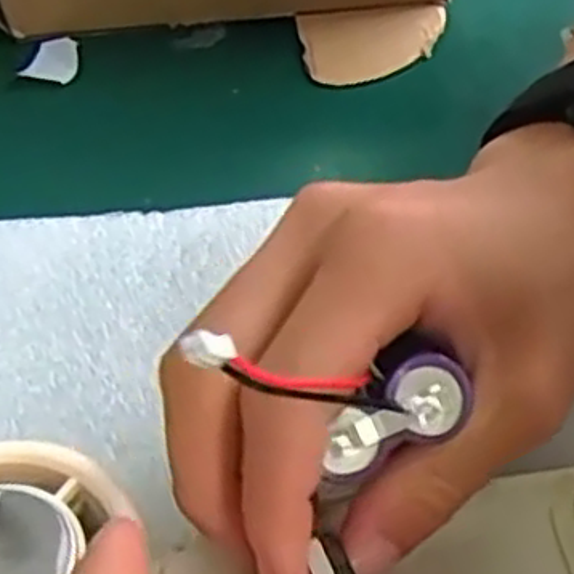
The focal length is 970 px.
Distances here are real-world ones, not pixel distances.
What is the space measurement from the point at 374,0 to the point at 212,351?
11.66 inches

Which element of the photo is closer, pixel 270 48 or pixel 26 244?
pixel 26 244

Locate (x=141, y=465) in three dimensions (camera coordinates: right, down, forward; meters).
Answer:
(-0.038, 0.047, 0.271)

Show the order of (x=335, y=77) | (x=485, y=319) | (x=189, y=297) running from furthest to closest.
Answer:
(x=335, y=77) → (x=189, y=297) → (x=485, y=319)

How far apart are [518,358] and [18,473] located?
10.5 centimetres

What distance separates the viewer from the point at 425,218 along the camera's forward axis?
0.200 meters

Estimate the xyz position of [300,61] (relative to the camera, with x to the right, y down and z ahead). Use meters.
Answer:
(0.006, -0.095, 0.402)

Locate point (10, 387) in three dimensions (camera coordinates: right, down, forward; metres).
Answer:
(-0.078, 0.027, 0.289)

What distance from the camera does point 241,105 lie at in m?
0.393

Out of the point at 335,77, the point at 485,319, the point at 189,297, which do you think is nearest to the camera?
the point at 485,319

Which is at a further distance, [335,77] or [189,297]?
[335,77]

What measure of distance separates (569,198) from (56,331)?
157 millimetres

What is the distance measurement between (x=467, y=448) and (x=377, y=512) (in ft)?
0.074

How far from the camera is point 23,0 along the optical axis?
41.1 centimetres

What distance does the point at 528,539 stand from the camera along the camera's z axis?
0.807 ft

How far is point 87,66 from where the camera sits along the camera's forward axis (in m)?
0.408

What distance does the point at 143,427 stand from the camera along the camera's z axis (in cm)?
27.9

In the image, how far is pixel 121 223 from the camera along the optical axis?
0.327 metres

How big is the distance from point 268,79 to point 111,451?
0.184 m

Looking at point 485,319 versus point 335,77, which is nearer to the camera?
point 485,319

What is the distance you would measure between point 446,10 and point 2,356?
24.4cm

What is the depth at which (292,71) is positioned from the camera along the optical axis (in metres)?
0.399

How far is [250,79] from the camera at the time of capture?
39.9cm
